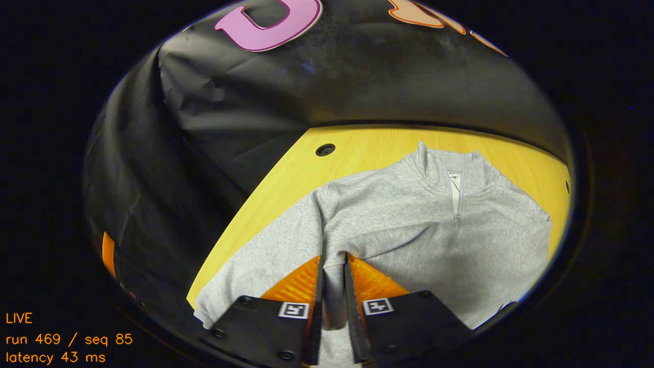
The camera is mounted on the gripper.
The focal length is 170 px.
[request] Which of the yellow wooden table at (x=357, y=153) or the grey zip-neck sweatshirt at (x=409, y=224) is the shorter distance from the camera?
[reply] That would be the grey zip-neck sweatshirt.
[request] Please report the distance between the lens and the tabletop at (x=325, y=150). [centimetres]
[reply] The tabletop at (x=325, y=150) sits about 42.3 centimeters away.
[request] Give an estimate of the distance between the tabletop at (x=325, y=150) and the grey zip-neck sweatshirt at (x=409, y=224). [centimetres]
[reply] My estimate is 30.5 centimeters.
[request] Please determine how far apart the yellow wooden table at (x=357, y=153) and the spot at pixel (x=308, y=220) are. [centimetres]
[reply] Around 21.1 centimeters.
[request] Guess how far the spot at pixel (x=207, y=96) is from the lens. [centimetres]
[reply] 34.8 centimeters, roughly.
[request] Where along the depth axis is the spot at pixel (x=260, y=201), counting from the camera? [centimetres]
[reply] Somewhere near 36.7 centimeters.
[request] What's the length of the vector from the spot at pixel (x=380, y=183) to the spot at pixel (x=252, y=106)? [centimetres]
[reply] It comes to 44.8 centimeters.
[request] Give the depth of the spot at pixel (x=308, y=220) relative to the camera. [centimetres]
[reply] Around 26.0 centimeters.
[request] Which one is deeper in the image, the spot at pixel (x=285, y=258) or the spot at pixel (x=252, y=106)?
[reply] The spot at pixel (x=252, y=106) is the more distant one.
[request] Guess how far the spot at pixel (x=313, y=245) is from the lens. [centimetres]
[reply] It's about 21.8 centimeters away.
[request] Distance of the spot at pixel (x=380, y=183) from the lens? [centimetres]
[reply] It's 26.3 centimeters away.
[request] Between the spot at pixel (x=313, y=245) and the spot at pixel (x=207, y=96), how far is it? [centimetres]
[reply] Just about 59.8 centimeters.
